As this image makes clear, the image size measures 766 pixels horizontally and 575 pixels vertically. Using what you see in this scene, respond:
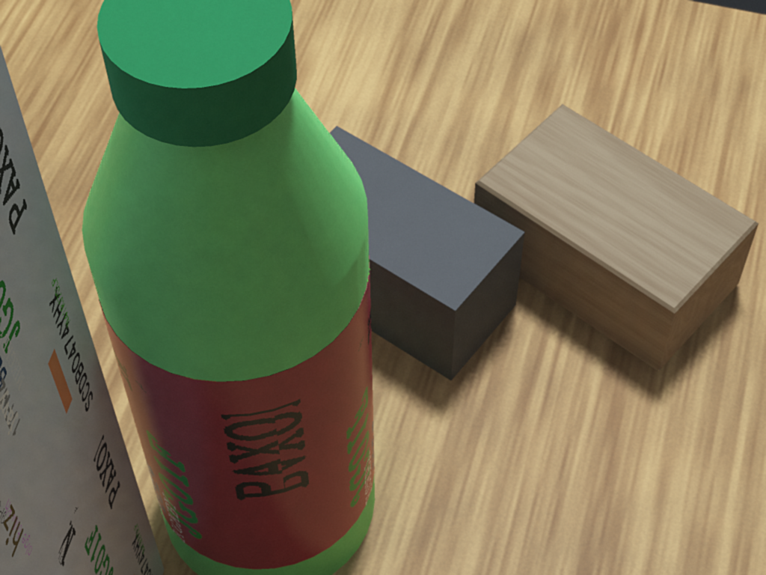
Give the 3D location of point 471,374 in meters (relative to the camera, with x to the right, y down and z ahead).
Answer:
(0.023, 0.023, 0.366)

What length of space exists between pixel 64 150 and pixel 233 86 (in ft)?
0.702

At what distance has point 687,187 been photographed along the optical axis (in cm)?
36.6

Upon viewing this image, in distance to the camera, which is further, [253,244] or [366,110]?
[366,110]

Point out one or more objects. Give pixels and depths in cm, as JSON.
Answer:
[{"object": "bottle", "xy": [235, 287], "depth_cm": 23.7}]

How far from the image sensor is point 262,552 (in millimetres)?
311

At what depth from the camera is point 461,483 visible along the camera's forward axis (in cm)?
34.7

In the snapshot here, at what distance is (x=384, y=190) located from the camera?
361 millimetres

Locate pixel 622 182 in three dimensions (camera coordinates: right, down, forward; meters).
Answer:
(0.062, -0.027, 0.367)

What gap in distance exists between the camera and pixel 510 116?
41.9 cm

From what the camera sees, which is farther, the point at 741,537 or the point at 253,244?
the point at 741,537

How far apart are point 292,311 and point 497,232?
120 mm

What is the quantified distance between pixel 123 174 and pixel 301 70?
0.204m

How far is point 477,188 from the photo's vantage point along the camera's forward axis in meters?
0.369

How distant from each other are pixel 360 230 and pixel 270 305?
23mm

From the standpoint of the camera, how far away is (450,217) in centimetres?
35.6

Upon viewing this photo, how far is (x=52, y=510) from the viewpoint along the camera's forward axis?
0.816 ft

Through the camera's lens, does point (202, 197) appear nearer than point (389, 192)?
Yes
